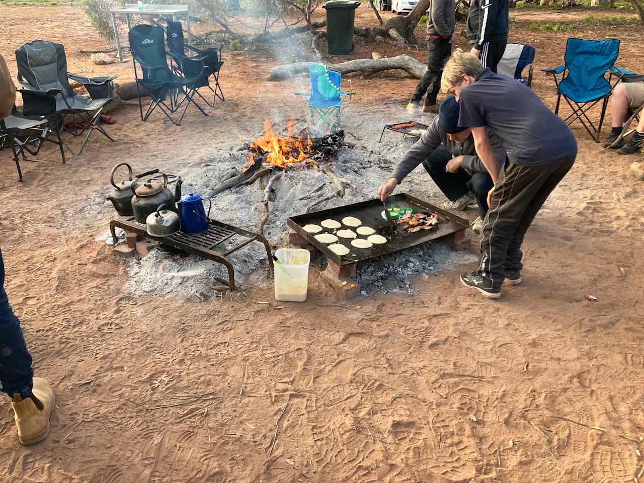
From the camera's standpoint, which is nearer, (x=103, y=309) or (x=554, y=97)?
(x=103, y=309)

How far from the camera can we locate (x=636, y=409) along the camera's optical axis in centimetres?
263

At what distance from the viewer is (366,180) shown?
5.07m

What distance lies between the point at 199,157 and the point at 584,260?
4.25 metres

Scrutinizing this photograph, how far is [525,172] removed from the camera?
296cm

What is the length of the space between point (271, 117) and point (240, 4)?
9.43m

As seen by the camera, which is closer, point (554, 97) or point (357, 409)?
point (357, 409)

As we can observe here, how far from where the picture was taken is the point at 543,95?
8188mm

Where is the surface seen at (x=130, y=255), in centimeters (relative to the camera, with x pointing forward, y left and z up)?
(400, 157, -11)

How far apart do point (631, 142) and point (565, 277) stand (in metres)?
3.25

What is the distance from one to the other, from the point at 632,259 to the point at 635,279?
0.31 meters

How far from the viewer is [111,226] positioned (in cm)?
404

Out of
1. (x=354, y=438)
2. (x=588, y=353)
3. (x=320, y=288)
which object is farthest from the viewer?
(x=320, y=288)

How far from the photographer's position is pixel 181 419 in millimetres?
2574

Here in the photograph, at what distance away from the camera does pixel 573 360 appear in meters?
2.96

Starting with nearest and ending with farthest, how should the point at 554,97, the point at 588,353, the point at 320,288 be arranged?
1. the point at 588,353
2. the point at 320,288
3. the point at 554,97

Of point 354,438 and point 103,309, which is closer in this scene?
point 354,438

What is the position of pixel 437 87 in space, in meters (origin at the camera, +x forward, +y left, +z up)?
(7.31, -1.73, 2.31)

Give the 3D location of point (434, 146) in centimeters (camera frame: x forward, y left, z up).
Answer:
(370, -86, 72)

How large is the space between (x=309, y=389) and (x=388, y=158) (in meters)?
3.62

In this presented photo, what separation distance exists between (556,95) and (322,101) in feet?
13.9

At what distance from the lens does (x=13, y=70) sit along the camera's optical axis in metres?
9.56

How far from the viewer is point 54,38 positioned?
13.3 meters
